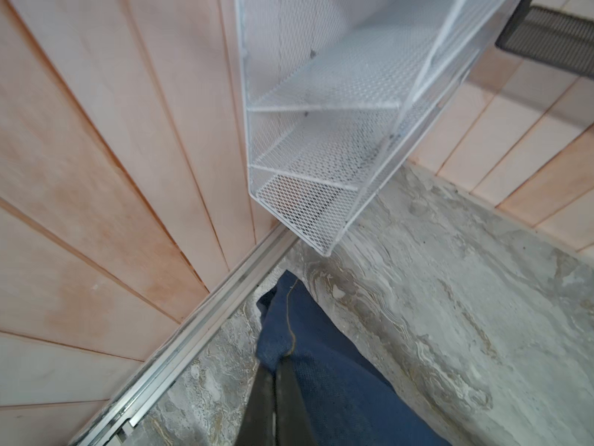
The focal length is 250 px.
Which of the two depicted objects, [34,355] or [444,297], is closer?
[34,355]

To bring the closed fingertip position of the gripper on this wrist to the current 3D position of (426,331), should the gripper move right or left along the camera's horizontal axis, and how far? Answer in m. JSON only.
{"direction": "right", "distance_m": 0.193}

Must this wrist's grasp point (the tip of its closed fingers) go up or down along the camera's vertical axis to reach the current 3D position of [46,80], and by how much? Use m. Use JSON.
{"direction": "up", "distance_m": 0.124}

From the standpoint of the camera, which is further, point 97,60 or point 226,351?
point 226,351

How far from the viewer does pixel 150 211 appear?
9.05 inches

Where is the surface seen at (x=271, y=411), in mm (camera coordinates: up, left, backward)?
(-49, 7, -68)

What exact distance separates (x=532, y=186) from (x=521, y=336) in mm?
238

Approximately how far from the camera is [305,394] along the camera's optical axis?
0.100 meters

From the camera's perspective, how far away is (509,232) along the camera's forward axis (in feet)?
1.537

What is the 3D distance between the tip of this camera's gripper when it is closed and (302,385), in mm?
15

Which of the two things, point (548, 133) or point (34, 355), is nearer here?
point (34, 355)

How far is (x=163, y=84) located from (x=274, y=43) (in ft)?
0.295

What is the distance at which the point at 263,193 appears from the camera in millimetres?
310

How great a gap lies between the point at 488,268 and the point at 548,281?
0.287 feet

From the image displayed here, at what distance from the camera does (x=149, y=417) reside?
0.980 ft

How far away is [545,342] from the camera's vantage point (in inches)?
15.02

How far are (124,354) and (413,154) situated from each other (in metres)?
0.613

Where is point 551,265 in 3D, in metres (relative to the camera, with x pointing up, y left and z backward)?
(-0.065, -0.405, -0.441)

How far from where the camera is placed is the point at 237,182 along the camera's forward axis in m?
0.321

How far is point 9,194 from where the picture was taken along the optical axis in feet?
0.436

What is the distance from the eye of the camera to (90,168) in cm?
16.4

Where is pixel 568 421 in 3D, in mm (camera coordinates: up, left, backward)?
(-229, -333, -336)

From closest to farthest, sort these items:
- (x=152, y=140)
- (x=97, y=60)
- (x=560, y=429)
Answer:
(x=97, y=60)
(x=152, y=140)
(x=560, y=429)

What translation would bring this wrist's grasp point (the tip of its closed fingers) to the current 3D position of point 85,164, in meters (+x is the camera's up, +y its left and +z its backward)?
(0.090, 0.138, -0.067)

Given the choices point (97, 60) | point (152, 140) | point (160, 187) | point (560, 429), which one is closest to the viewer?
point (97, 60)

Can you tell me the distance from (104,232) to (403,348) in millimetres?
387

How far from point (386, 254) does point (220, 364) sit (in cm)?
30.4
